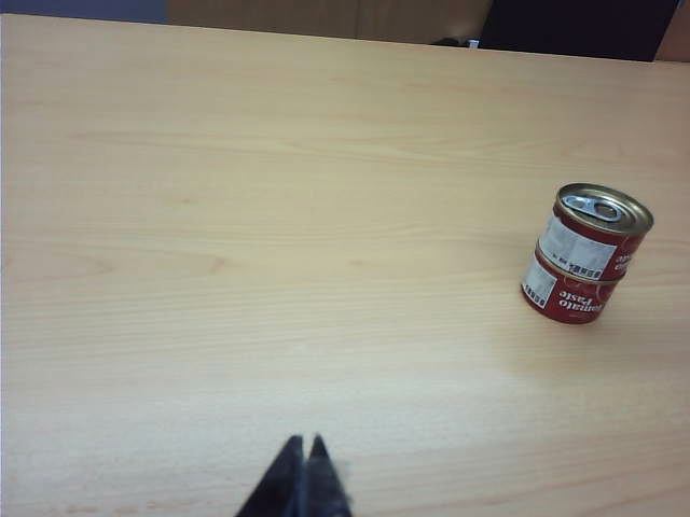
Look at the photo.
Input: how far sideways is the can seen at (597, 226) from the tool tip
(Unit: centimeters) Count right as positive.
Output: +14.6
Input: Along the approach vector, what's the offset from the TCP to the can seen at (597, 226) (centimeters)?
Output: 19.1
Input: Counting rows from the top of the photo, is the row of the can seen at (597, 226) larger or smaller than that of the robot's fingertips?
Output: smaller
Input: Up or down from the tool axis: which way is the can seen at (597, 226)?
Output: down
